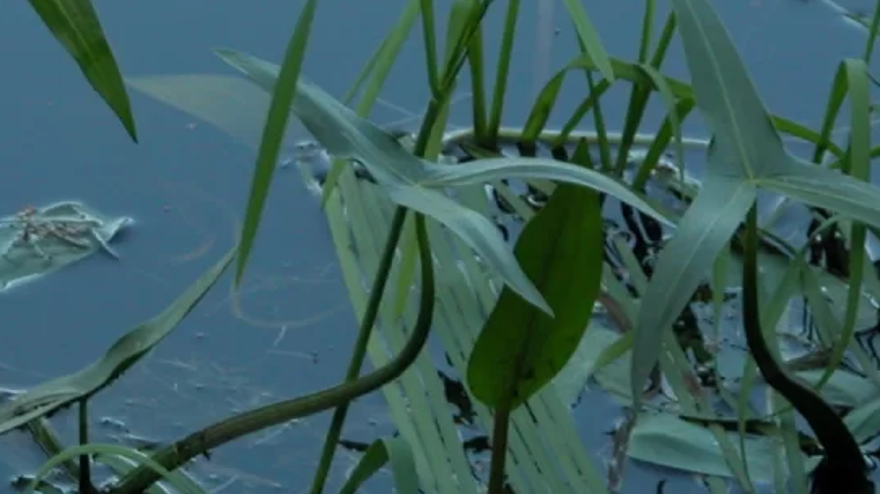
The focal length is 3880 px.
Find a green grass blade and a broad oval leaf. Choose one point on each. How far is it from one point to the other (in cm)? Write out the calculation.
Green grass blade: at (301, 44), depth ≈ 135.3 cm
Broad oval leaf: at (561, 290), depth ≈ 144.4 cm
Difference across the image ≈ 12.8 cm
Depth difference = 144.4 - 135.3 = 9.1 cm
Straight-line distance = √(difference across the image² + depth difference²) = √(12.8² + 9.1²) = 15.7 cm
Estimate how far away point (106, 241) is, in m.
1.696
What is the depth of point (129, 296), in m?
1.668
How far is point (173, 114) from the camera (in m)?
1.775
